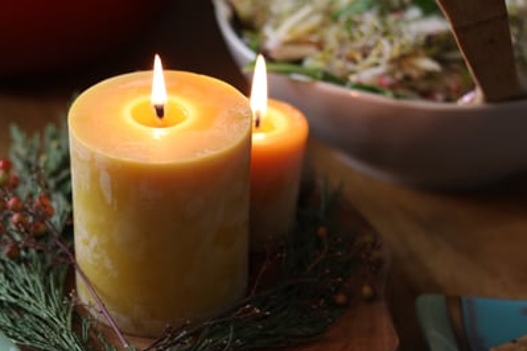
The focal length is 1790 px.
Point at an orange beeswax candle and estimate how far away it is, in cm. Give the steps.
Position in the image: (160, 198)
Edge pixels: (157, 61), (157, 333)
Size in the image = 333 − 61 = 272 px
Real size ≈ 11.0 cm
Distance = focal length × real size / size in the image = 1790 × 11.0 / 272 = 72.4 cm
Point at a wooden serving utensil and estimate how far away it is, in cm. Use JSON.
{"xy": [476, 11], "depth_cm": 78.9}
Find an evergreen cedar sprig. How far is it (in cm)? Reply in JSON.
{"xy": [48, 314], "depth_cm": 74.0}
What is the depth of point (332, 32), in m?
0.87
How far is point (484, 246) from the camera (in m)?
0.86
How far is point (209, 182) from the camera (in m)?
0.71
